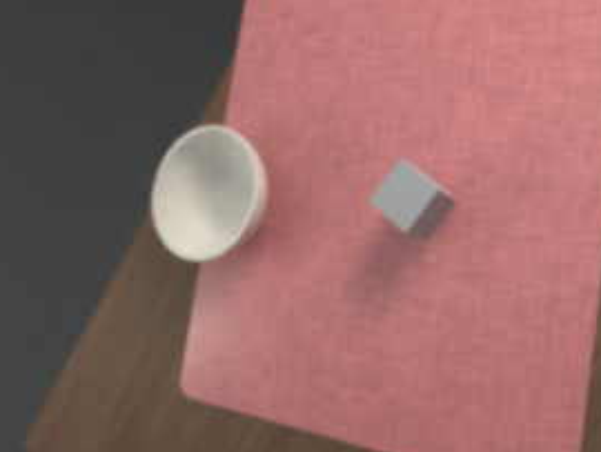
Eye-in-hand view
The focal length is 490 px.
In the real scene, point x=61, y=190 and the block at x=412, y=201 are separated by 2101 millimeters, point to point.
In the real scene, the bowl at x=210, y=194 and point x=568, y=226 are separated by 292 millimeters, point to point.
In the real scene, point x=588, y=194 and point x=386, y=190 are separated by 127 millimeters, point to point.
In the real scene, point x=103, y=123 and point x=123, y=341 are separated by 1766 millimeters, point to point.
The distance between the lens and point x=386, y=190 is 313 millimeters.
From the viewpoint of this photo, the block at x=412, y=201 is 300 millimeters away.
